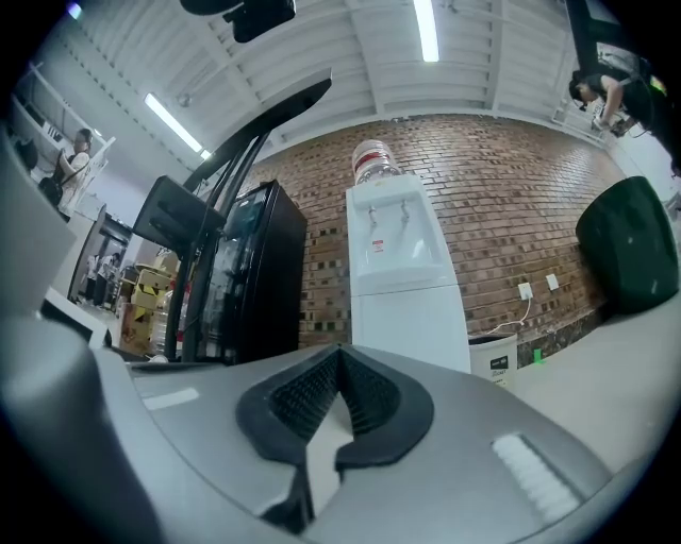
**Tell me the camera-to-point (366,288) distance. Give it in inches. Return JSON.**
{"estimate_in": 17.3}

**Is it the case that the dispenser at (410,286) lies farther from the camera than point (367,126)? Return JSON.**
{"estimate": false}

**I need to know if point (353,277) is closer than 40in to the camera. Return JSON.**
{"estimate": true}

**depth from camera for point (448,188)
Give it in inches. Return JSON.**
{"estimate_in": 35.4}

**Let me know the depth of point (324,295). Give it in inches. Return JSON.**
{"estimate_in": 35.1}

